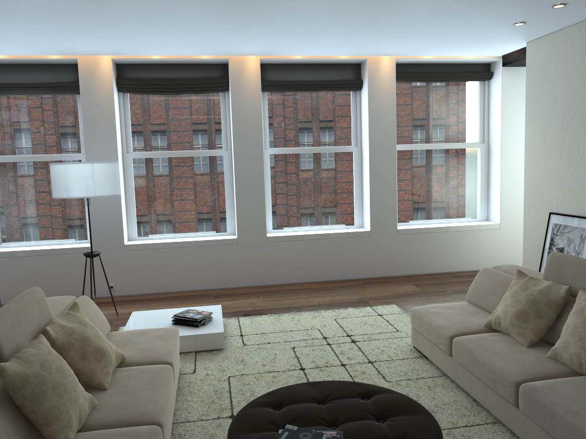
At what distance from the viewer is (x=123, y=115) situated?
6674mm

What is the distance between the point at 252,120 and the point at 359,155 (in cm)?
165

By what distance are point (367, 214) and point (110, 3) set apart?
168 inches

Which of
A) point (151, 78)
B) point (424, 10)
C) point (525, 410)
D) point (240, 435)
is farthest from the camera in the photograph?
point (151, 78)

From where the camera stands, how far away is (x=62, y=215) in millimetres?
6674

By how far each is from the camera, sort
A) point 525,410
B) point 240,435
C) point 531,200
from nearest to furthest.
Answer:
point 240,435 < point 525,410 < point 531,200

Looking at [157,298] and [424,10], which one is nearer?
[424,10]

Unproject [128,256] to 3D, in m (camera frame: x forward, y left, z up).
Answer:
(6.54, 2.12, -0.48)

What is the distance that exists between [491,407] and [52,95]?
616cm

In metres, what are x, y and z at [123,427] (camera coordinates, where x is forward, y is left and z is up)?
(2.52, 0.84, -1.03)

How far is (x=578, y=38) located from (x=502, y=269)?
2.77 meters

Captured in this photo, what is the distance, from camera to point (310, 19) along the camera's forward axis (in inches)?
190

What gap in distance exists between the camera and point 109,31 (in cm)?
500

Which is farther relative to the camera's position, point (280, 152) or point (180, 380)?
point (280, 152)

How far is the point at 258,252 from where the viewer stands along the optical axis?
22.4 ft

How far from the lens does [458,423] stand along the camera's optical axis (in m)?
3.11

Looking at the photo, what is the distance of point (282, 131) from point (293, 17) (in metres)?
2.44

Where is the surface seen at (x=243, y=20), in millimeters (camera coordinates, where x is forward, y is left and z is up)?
(4775, 466, 1877)

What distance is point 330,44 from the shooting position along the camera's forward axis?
589cm

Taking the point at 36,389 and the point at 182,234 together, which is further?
the point at 182,234

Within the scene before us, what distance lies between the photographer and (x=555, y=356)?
308cm

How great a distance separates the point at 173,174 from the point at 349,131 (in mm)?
2539

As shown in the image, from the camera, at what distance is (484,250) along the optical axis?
7.37 m
